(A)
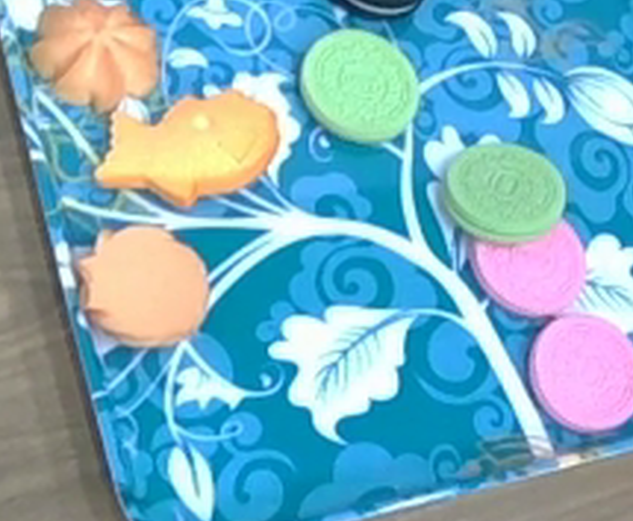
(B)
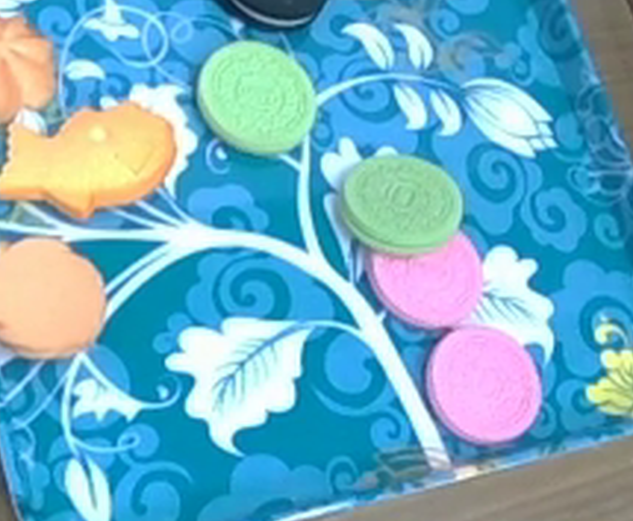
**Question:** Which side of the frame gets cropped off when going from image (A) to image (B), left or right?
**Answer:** left

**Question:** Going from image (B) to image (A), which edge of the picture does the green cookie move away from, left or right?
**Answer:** left

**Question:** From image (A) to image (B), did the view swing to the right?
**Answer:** yes

